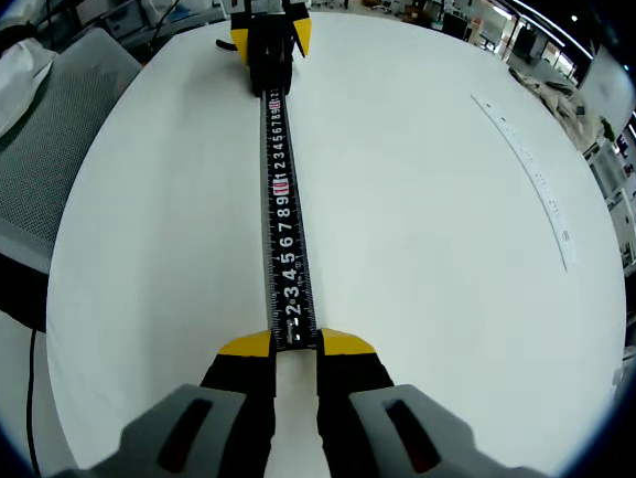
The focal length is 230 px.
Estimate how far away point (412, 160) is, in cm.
18.7
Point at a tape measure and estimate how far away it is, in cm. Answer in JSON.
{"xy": [292, 319], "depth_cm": 11.5}
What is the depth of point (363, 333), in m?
0.127
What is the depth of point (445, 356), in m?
0.116
